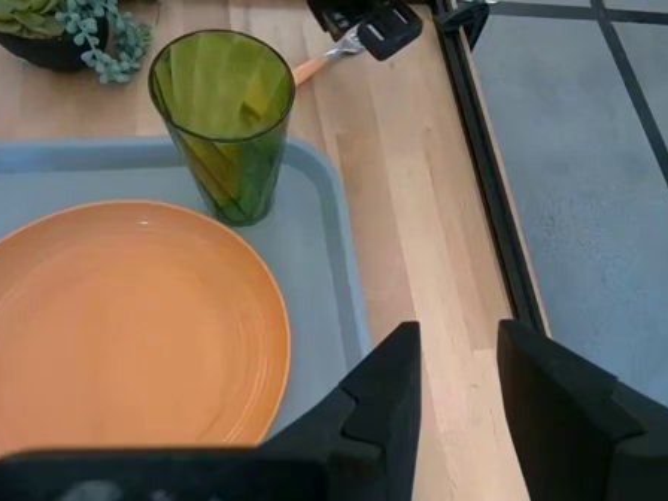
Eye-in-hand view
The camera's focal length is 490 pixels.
If the green cup were put where the orange handle is and the orange handle where the green cup is, would the orange handle be moving away from the camera?

no

With two side-by-side cameras at this spot, which would have the smaller pixel offset between views: the orange handle or the green cup?

the orange handle

